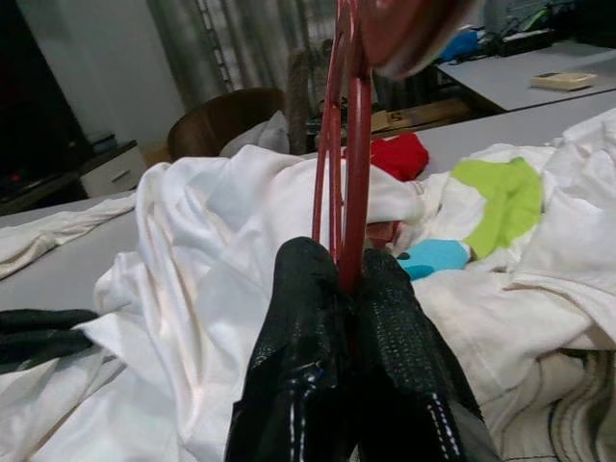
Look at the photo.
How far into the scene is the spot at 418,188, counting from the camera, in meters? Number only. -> 0.436
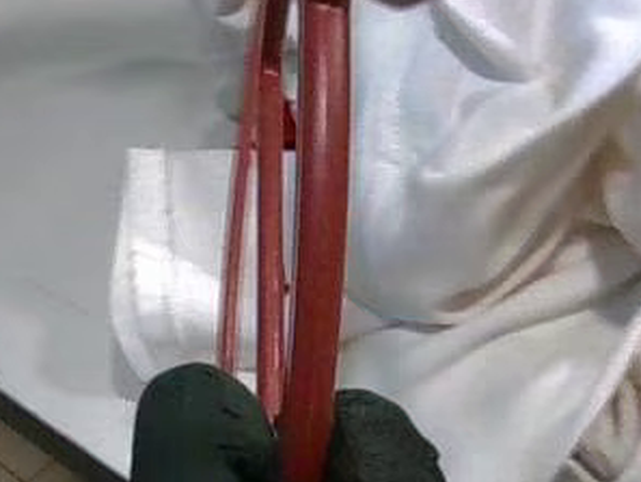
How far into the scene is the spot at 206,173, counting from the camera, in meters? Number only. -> 0.274
